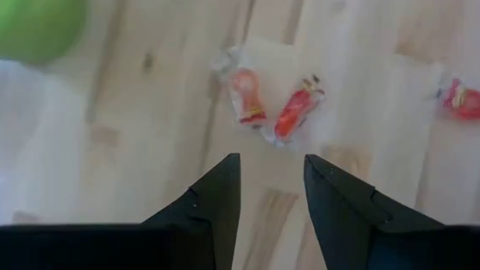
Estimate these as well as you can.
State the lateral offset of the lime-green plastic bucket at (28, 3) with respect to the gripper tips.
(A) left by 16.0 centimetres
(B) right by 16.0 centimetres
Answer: (A) left by 16.0 centimetres
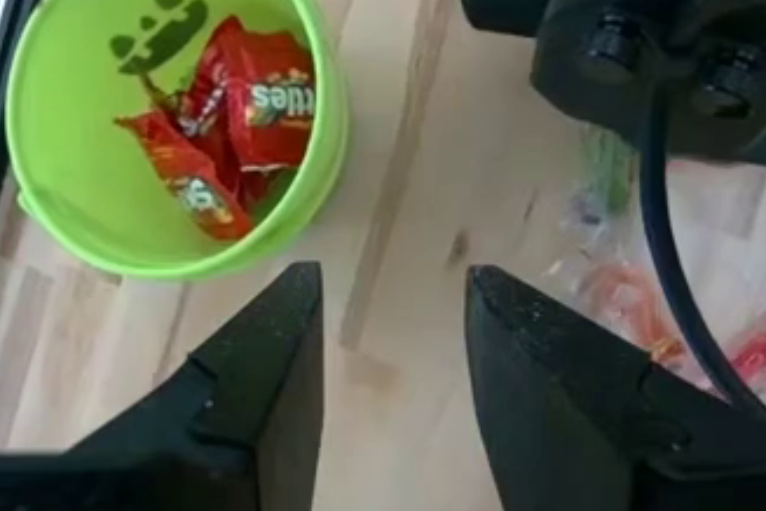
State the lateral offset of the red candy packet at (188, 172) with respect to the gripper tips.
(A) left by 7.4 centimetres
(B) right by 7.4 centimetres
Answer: (A) left by 7.4 centimetres
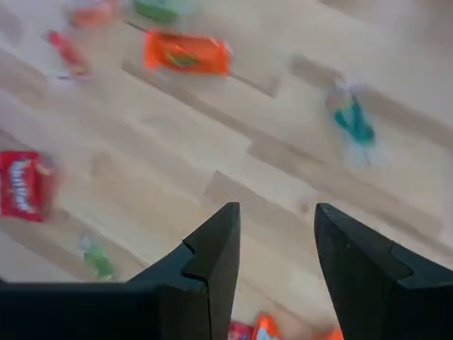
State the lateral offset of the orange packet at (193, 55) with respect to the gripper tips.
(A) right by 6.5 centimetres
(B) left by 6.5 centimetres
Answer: (B) left by 6.5 centimetres
